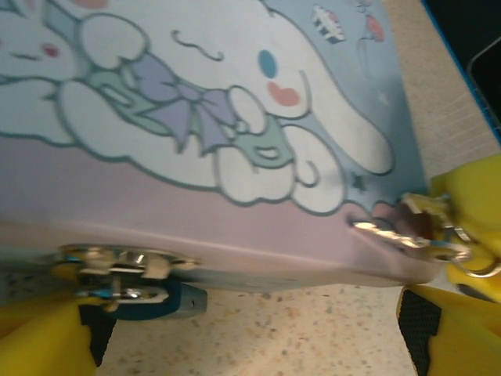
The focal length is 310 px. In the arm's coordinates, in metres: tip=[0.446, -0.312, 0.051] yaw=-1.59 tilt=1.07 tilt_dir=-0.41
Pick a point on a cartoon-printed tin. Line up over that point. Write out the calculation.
Cartoon-printed tin: pixel (236, 117)
Going straight down, the gripper lands at: (254, 299)
Gap right in the picture ≈ -0.033 m
Gap up in the picture ≈ 0.027 m
Picture right, in the arm's axes = (cos(yaw), sin(yaw)) = (cos(-1.59), sin(-1.59)) = (-0.019, -1.000)
Picture up, in the arm's axes = (-sin(yaw), cos(yaw)) = (1.000, -0.019)
Move = gap right · picture right + gap up · picture up = -0.033 · (-0.019, -1.000) + 0.027 · (1.000, -0.019) = (0.028, 0.032) m
Goal = tip + move = (0.446, -0.312) + (0.028, 0.032) = (0.474, -0.280) m
Distance to move = √(0.028² + 0.032²) = 0.043 m
Lined up before moving (within 0.02 m)? 0.043 ≥ 0.02, so no
